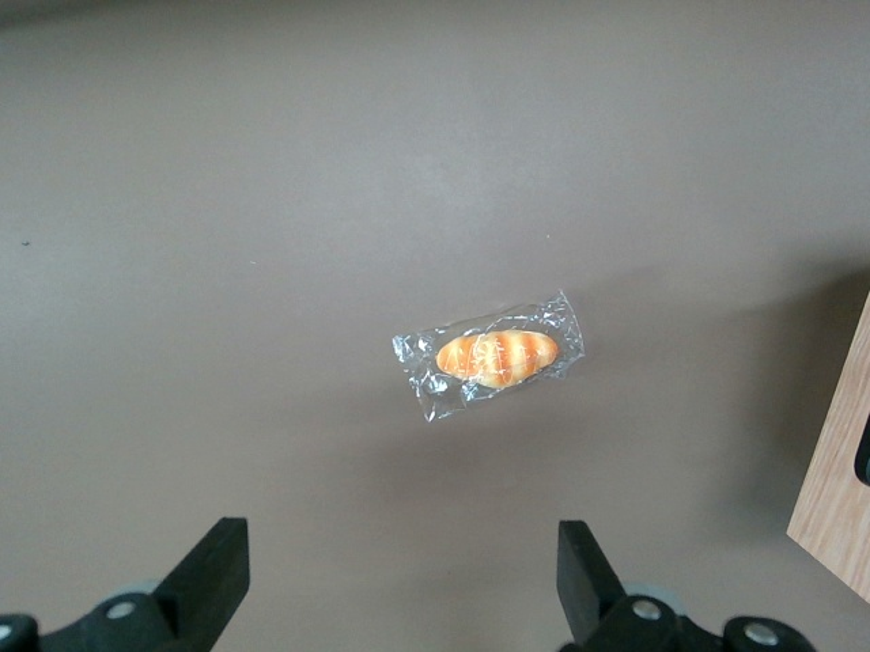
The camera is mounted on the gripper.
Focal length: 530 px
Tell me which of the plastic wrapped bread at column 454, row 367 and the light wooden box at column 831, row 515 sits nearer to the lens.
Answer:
light wooden box
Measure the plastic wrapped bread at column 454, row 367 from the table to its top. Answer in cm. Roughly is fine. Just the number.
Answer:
4
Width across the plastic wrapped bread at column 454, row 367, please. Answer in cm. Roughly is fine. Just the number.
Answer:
8
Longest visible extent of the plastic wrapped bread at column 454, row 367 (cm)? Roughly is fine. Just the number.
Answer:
20
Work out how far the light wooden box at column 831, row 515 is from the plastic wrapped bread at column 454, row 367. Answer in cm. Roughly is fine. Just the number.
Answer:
35
